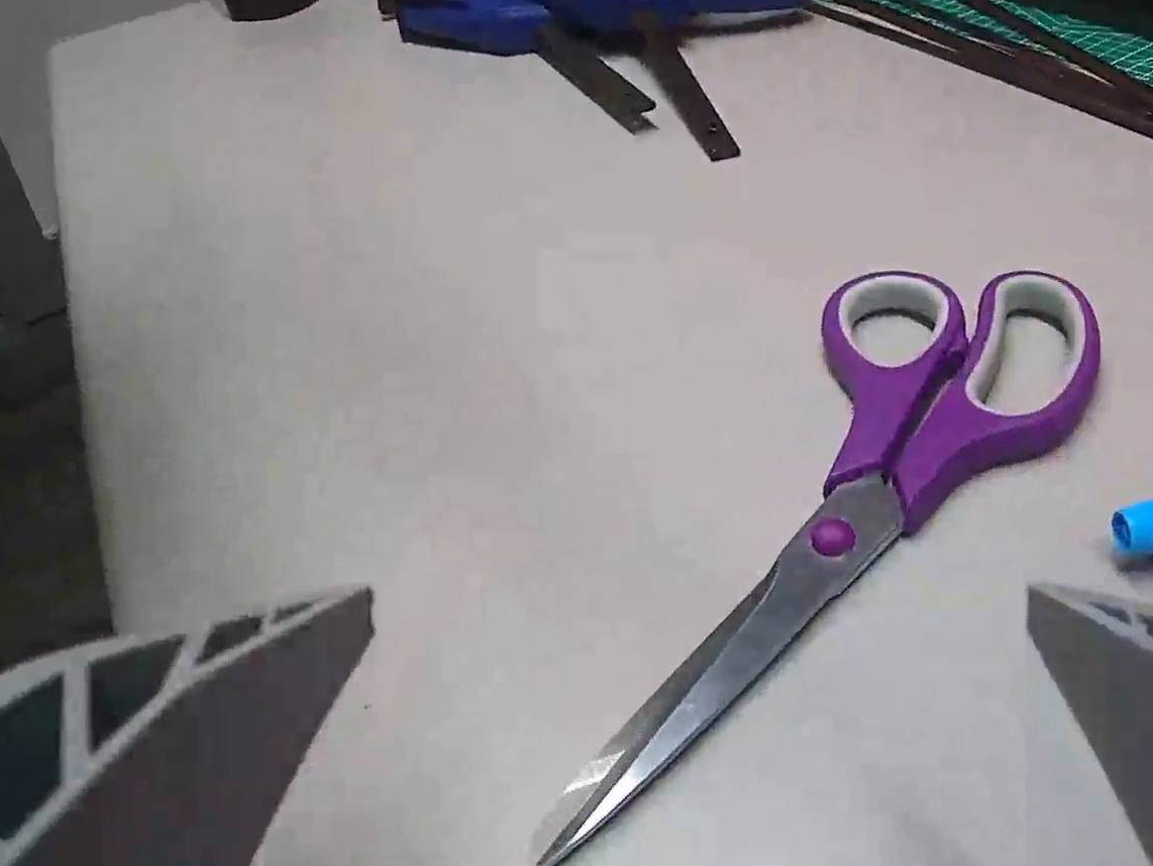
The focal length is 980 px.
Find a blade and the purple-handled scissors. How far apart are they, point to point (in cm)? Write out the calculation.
Blade: pixel (802, 582), depth ≈ 20.8 cm
Purple-handled scissors: pixel (927, 429), depth ≈ 23.4 cm
Gap in the image plane ≈ 4.4 cm
Depth gap = 23.4 − 20.8 = 2.6 cm
Distance = √(gap in the image plane² + depth gap²) = √(4.4² + 2.6²) = 5.1 cm
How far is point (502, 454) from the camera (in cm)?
26.1
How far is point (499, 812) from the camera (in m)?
0.176
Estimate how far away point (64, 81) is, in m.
0.614
